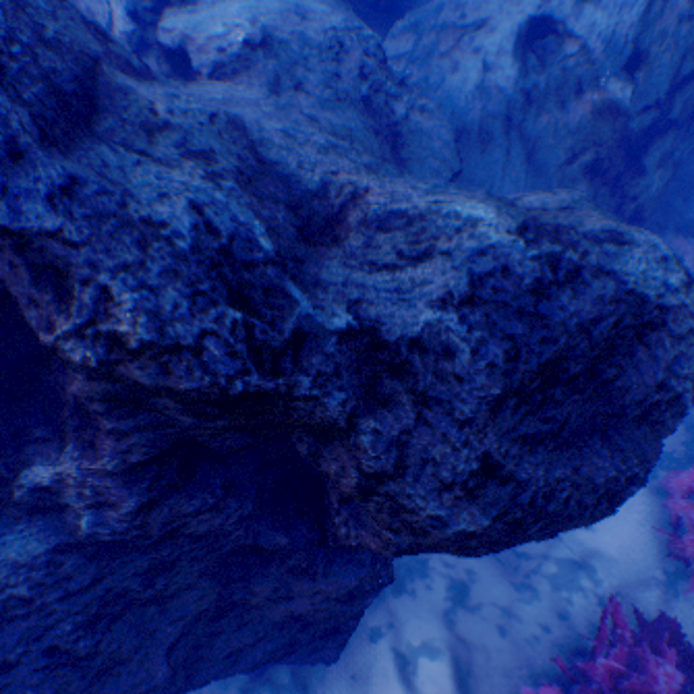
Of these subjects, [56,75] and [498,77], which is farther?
[498,77]

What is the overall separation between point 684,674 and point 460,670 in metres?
1.81

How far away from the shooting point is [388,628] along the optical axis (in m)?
5.45

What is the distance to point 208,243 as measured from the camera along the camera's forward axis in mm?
3109

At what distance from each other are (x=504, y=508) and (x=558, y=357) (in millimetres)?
785

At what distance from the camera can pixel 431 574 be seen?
5.85 metres

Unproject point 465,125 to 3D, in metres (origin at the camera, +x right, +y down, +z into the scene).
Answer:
(1.07, -1.91, 6.45)

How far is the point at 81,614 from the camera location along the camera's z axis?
3780 millimetres

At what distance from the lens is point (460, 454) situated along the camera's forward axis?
122 inches

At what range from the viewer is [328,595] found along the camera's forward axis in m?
4.30

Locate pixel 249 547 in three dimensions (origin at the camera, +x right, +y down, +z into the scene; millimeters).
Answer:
(-620, 1296, 4063)

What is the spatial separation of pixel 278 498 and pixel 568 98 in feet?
15.0

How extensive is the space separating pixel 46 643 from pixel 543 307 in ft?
11.1

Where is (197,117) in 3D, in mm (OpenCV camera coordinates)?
(-784, -1160, 3804)

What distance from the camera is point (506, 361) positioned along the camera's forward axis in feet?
10.3

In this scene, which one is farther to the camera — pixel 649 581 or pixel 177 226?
pixel 649 581

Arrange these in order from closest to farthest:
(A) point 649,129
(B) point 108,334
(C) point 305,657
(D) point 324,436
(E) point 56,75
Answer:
(B) point 108,334
(D) point 324,436
(E) point 56,75
(C) point 305,657
(A) point 649,129

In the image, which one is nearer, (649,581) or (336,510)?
(336,510)

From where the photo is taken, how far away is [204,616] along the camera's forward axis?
424 centimetres

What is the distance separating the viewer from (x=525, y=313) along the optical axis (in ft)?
10.6

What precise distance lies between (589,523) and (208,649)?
4.08 meters

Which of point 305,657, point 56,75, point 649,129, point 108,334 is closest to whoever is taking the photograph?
point 108,334

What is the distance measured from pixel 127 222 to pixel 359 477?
1.57 metres
